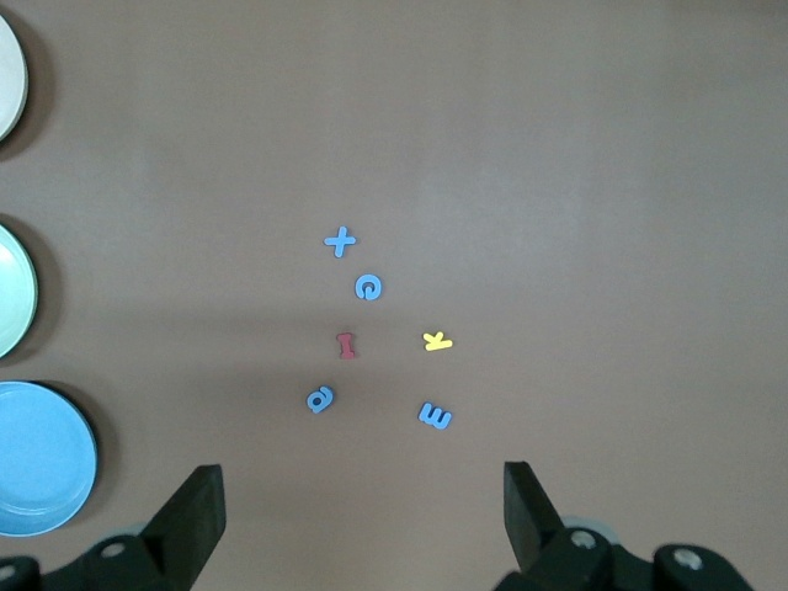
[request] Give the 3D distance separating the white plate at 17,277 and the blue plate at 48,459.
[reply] 23.5 cm
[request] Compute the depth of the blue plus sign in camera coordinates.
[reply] 58.4 cm
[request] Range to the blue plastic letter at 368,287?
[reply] 58.8 cm
